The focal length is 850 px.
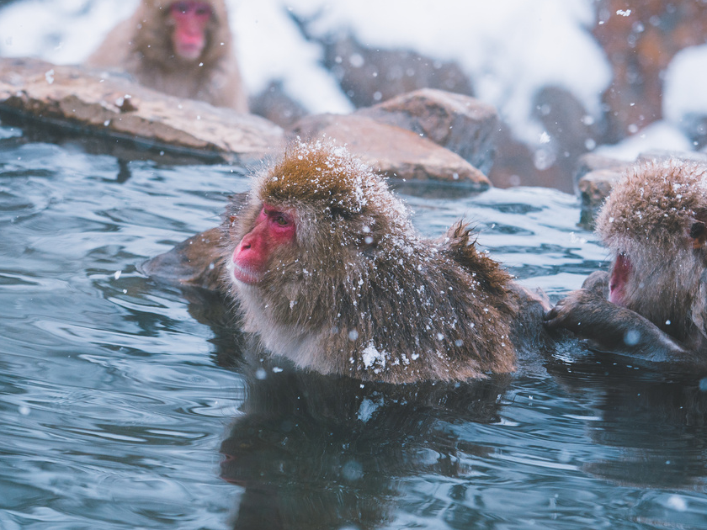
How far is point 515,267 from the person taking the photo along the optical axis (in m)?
4.26

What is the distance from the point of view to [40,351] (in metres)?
2.43

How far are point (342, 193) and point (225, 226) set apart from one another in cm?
73

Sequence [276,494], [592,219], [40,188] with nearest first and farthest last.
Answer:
[276,494], [40,188], [592,219]

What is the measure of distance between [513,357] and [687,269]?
0.67 meters

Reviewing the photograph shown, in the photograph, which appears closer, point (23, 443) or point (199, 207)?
point (23, 443)

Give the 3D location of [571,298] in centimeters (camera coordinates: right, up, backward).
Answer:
(76, -12, -300)

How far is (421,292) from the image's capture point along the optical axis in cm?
257

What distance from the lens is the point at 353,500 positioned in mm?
1722

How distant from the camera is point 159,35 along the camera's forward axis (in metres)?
7.25

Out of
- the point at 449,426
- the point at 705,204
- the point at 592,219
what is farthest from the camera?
the point at 592,219

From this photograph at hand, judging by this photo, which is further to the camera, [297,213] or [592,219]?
[592,219]

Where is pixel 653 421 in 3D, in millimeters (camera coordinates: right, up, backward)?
(857, -449, -2484)

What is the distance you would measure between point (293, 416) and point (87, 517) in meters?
0.79

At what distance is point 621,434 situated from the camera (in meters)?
2.34

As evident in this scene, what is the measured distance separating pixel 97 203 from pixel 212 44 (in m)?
3.67

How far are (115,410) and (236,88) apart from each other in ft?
20.1

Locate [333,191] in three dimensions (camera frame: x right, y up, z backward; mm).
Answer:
(-58, 215, -2482)

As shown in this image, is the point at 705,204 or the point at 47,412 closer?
the point at 47,412

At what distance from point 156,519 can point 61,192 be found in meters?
3.11

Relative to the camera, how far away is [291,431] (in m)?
2.13

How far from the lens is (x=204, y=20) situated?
7.31 metres

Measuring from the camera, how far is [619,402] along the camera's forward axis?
8.66ft
